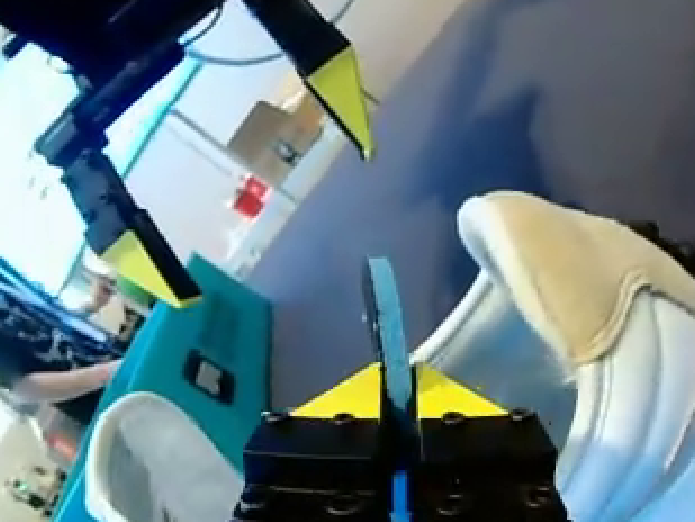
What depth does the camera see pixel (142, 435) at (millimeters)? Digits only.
125
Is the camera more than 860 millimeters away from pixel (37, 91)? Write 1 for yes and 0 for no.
1
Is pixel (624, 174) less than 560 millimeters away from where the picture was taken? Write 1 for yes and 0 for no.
1
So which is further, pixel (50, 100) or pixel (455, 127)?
pixel (50, 100)
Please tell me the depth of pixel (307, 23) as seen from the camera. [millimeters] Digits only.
158
